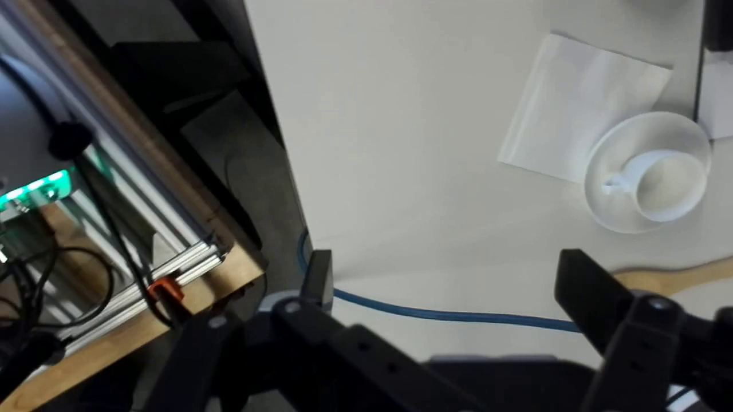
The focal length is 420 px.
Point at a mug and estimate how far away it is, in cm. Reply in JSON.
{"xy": [666, 186], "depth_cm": 41.2}
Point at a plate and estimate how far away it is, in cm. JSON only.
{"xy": [646, 132], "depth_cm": 39.4}
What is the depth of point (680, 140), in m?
0.394
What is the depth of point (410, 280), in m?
0.481
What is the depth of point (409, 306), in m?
0.495
